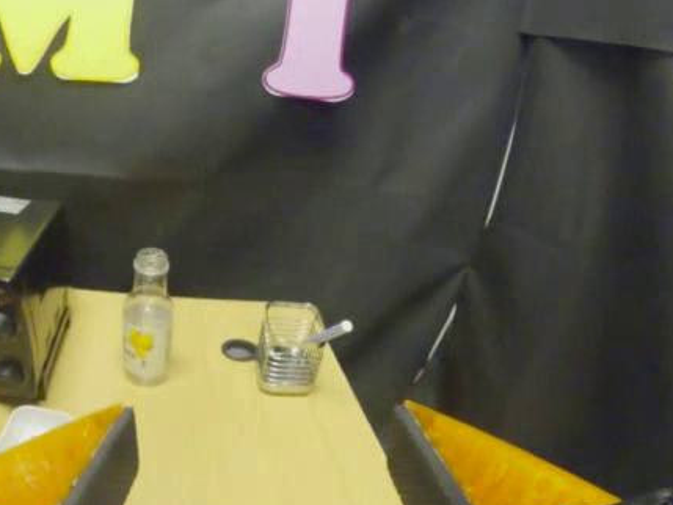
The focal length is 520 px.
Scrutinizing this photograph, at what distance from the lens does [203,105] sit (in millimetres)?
756

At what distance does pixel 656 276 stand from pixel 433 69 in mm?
539

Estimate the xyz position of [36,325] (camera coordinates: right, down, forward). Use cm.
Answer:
(-31.4, 9.4, 46.1)

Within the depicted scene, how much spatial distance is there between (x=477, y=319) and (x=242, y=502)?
670mm

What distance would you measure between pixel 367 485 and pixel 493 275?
57.6 cm

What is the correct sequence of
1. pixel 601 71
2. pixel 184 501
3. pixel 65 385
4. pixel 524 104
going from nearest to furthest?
1. pixel 184 501
2. pixel 65 385
3. pixel 601 71
4. pixel 524 104

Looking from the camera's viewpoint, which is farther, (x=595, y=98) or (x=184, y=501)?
(x=595, y=98)

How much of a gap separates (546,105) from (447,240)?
0.35 metres

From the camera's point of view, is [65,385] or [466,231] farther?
[466,231]

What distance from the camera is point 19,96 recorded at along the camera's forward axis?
661mm

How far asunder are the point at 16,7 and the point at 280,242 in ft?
2.17

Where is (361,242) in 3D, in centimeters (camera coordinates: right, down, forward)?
(4.7, -2.1, 93.1)

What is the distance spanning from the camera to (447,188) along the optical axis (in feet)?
3.02

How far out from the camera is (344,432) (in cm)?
56.9

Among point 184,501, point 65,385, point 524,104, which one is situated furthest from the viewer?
point 524,104

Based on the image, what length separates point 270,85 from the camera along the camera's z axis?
30.23 inches

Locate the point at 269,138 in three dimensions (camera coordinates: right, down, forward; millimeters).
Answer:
(-109, -214, 808)

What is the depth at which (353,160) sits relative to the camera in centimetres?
86.3

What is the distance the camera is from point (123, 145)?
0.75 metres

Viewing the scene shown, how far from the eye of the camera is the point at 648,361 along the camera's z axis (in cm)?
62.8

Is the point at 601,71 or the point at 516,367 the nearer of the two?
the point at 601,71

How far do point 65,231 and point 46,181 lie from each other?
0.22 metres

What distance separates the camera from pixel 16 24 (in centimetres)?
61.0
